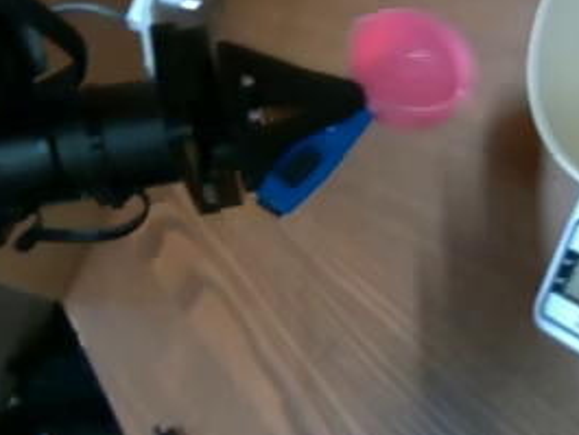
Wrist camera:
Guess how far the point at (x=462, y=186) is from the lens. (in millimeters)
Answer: 451 millimeters.
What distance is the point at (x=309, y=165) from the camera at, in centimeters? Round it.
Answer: 39 centimeters.
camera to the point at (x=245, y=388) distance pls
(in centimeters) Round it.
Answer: 59 centimeters.
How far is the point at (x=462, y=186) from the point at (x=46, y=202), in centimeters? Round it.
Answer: 24 centimeters.
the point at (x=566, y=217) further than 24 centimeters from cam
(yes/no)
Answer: Yes.
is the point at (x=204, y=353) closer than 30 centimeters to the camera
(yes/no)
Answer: No.
